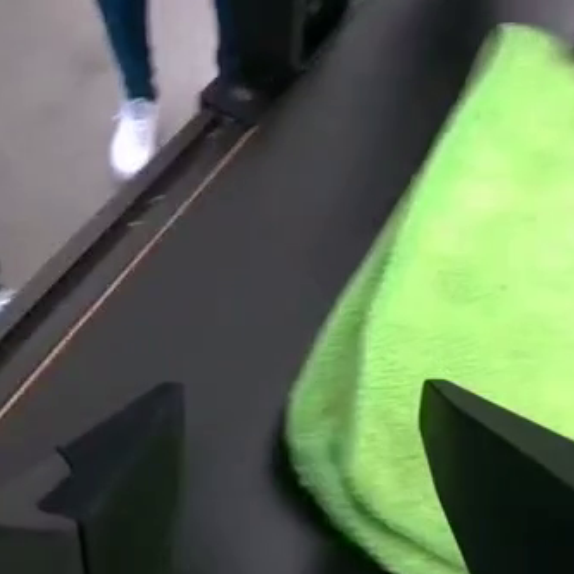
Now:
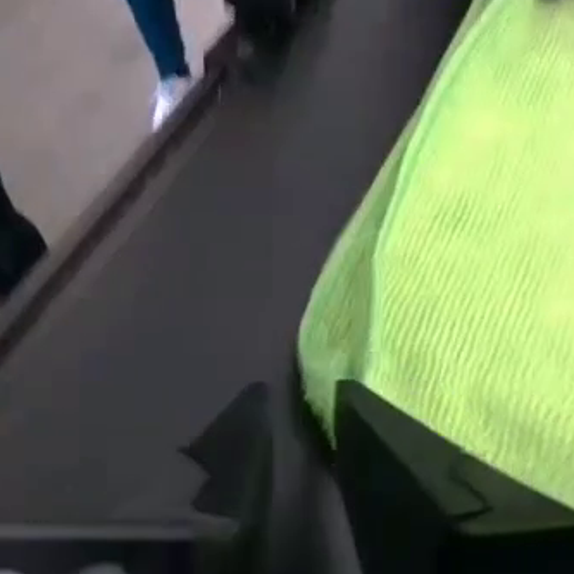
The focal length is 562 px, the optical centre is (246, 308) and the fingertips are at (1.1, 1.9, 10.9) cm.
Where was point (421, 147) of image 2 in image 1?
[424, 209]
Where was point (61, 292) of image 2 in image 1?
[33, 338]
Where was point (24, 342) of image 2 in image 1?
out of view
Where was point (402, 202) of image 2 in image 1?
[402, 268]
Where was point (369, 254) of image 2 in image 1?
[368, 320]
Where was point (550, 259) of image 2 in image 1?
[548, 342]
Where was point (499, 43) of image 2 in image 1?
[505, 105]
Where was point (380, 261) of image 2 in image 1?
[378, 328]
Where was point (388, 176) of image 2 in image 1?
[389, 238]
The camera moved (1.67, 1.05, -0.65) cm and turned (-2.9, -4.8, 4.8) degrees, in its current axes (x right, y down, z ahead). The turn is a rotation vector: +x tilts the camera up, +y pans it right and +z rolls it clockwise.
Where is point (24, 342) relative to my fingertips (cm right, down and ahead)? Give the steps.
In image 1: out of view, so can't triangulate
Depth by eye ≈ 15.6 cm
Right of the camera = (x - centre x) * depth / focal length = (24 - 246) * 15.6 / 562 = -6.2 cm
Down from the camera = (y - centre y) * depth / focal length = (342 - 308) * 15.6 / 562 = 0.9 cm
Offset = (right, down, depth) - fingertips = (-6.2, 0.9, 15.6) - (1.1, 1.9, 10.9) = (-7.3, -1.0, 4.7) cm
Between the fingers? no
